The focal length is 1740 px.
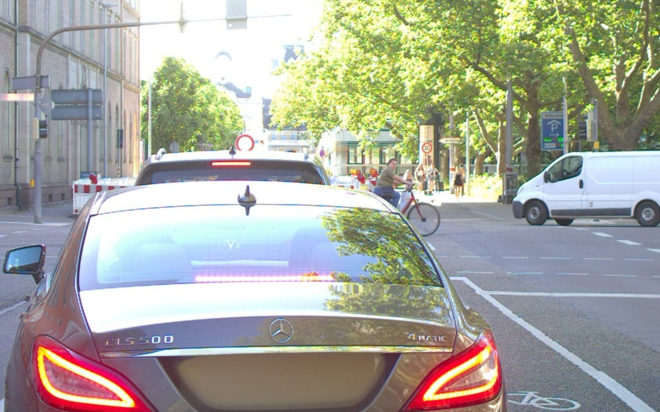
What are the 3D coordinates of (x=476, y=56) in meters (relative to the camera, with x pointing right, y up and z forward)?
(5.82, 5.92, 69.21)

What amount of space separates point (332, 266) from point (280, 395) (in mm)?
1124

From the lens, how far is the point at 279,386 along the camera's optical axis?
18.9ft

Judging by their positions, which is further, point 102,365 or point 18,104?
point 18,104

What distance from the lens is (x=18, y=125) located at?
54.0m

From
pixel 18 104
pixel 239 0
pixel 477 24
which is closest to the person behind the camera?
pixel 239 0

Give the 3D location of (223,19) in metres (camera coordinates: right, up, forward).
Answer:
(-2.93, 5.12, 47.74)

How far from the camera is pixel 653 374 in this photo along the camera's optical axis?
12.9 metres

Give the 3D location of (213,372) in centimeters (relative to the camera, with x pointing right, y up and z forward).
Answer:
(-38, -54, 572)

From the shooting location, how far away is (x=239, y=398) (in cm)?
574

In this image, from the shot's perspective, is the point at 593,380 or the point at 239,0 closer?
the point at 593,380

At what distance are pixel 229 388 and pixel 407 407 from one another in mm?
588

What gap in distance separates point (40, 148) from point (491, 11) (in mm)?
18563

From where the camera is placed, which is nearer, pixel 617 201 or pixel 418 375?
pixel 418 375

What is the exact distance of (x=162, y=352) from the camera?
568 centimetres

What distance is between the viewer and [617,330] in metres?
16.5

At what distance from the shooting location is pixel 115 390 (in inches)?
226

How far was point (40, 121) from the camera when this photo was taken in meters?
56.6

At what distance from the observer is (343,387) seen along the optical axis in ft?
19.0

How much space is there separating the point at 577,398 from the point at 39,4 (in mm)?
46960

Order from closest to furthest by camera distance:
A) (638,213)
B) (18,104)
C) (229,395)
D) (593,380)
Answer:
(229,395)
(593,380)
(638,213)
(18,104)

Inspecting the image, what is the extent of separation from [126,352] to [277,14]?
42.4 m

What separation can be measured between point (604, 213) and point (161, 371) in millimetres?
39296
